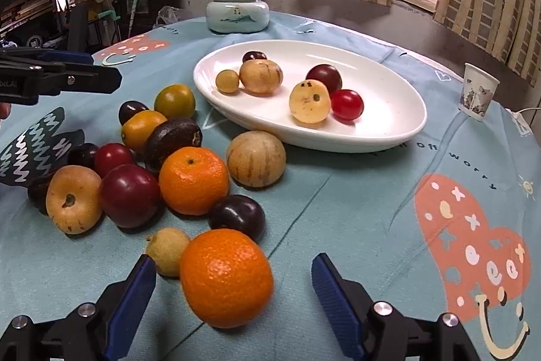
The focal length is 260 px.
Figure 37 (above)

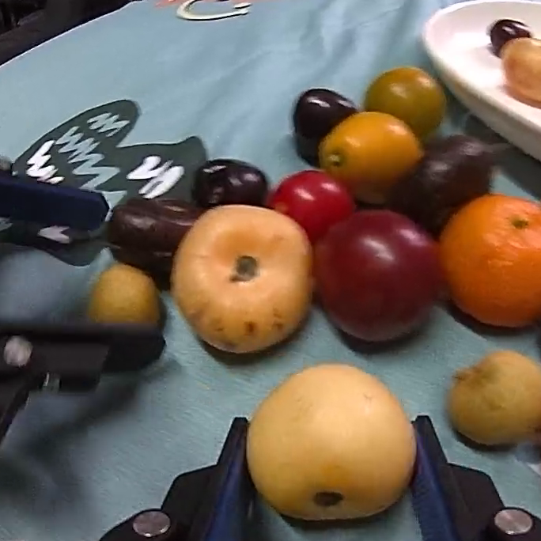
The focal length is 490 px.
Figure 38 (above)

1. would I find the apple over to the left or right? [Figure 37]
Left.
